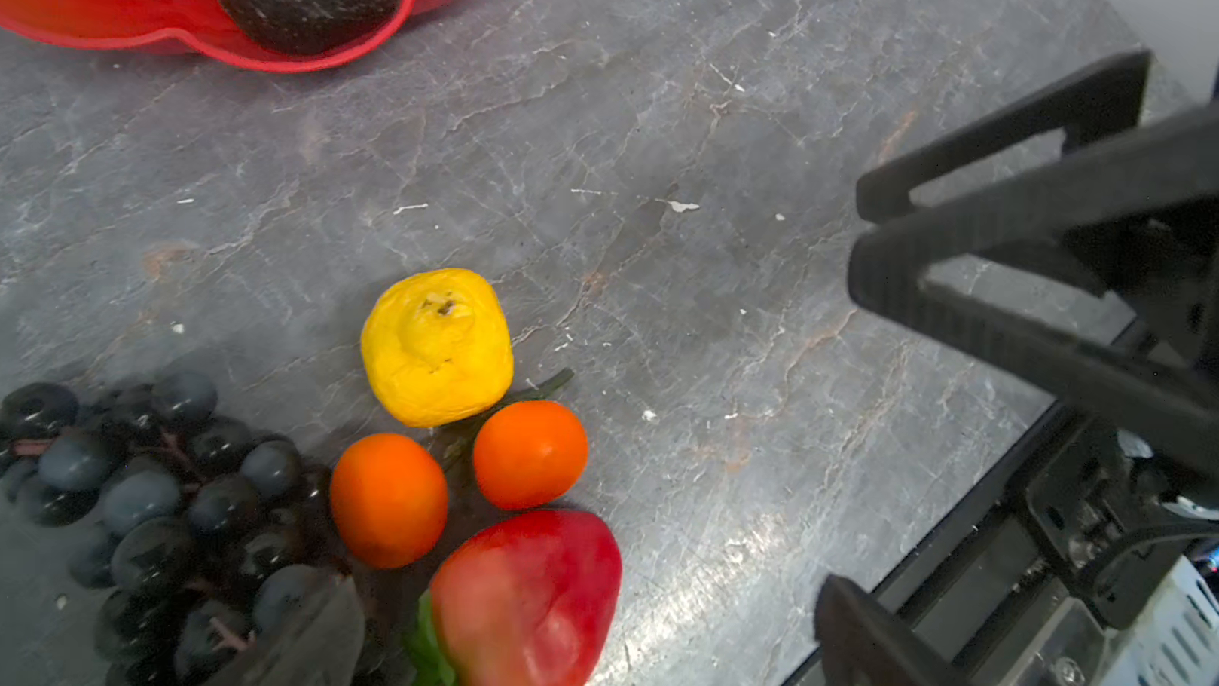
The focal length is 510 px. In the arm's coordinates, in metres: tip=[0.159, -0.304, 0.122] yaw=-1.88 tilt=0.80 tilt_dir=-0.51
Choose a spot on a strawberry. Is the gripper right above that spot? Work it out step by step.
Strawberry: pixel (528, 621)
Where the gripper would land: (536, 554)
Gap right in the image ≈ -0.002 m
Gap up in the image ≈ -0.016 m
Image right, in the arm's axes = (cos(yaw), sin(yaw)) = (cos(-1.88), sin(-1.88)) = (-0.304, -0.953)
Image up, in the arm's axes = (-sin(yaw), cos(yaw)) = (0.953, -0.304)
Move = gap right × image right + gap up × image up = -0.002 × (-0.304, -0.953) + (-0.016) × (0.953, -0.304) = (-0.015, 0.007) m
Goal = tip + move = (0.159, -0.304) + (-0.015, 0.007) = (0.144, -0.297) m
Length of the move = √((-0.015)² + 0.007²) = 0.017 m
Lined up (within 0.02 m)? 0.017 < 0.02, so yes
